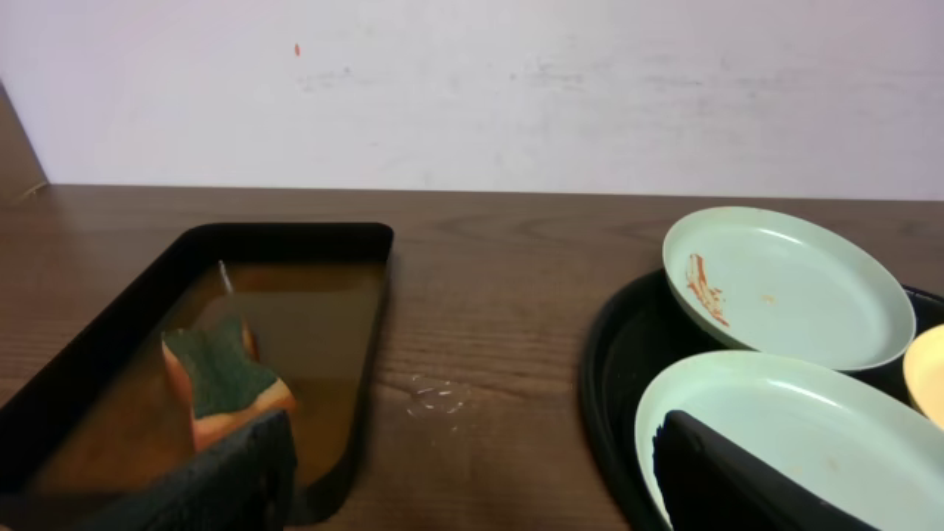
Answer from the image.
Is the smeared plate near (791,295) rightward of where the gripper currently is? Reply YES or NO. YES
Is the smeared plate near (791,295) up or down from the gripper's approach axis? down
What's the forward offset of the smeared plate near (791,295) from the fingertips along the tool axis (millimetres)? 271
